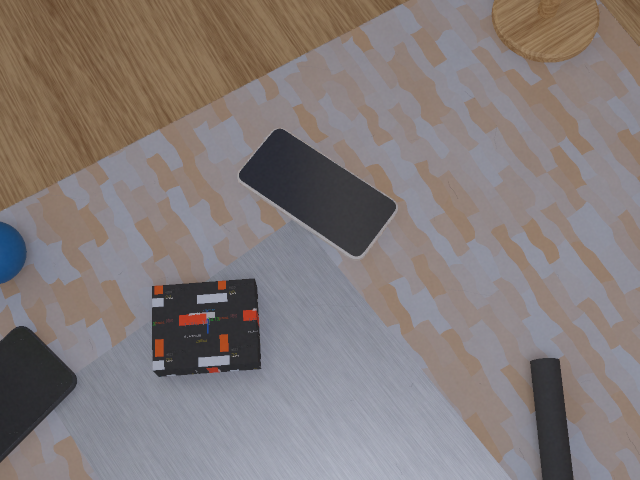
estimated depth of the phone located at (318, 193): 30.7 in
camera-to-box located at (205, 327) distance: 28.2 in
the spot at (246, 246) depth value: 30.4 in
distance camera to the spot at (422, 338): 29.1 in
